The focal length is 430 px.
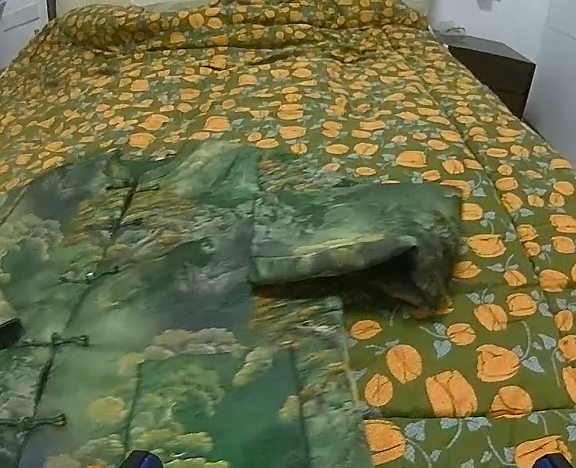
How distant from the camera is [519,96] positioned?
5.599 feet

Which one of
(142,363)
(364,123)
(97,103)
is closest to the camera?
(142,363)

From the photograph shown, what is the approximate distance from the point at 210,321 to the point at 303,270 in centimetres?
10.2

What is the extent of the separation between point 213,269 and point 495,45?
1955 millimetres

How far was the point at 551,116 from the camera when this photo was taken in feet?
5.984

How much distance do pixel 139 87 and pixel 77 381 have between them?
36.51 inches

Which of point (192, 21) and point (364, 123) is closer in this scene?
point (364, 123)

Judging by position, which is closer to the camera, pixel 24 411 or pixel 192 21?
pixel 24 411

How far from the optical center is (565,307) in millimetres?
423

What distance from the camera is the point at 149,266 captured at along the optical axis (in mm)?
465

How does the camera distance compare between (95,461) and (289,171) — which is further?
(289,171)

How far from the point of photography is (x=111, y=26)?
139.8 cm

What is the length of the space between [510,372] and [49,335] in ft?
1.558

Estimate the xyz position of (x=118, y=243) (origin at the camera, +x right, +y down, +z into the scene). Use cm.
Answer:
(-21.2, 0.4, 50.8)

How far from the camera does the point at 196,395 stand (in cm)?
32.9

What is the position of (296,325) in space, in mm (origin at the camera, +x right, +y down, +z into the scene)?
(7, 84, 391)

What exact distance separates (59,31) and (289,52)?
1.056 meters

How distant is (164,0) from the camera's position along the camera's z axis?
159.0cm

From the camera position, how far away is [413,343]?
0.400m

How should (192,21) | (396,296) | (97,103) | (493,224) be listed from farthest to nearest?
(192,21) > (97,103) > (493,224) > (396,296)

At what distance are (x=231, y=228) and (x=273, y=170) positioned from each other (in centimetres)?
13.4

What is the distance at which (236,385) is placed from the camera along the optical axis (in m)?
0.337

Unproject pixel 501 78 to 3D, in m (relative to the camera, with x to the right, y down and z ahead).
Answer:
(0.914, -0.750, 1.679)
